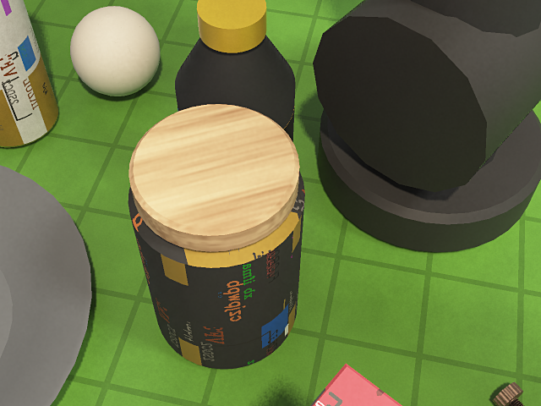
- For the log: distance between the jar @ (219, 232) and the ball @ (115, 51)?
- ~0.211 m
- Hey, which is nearer the camera, the jar @ (219, 232) or the ball @ (115, 51)?
- That would be the jar.
- Estimate the camera's range to point (204, 127).
- Depth: 0.303 m.
- If I'm looking through this camera, how far away is point (133, 249)?
- Approximately 0.412 m.
- Need depth of point (22, 284) from the camera.
- Close to 0.390 m.
- Tell me the distance from the viewpoint to point (11, 282).
- Point (11, 282) sits about 0.393 m away.
- Distance between point (22, 284) and point (19, 268) please
- Looks like 0.010 m.
- quick q: point (391, 134) under 0.3 m from the cam? Yes or no?
- No.
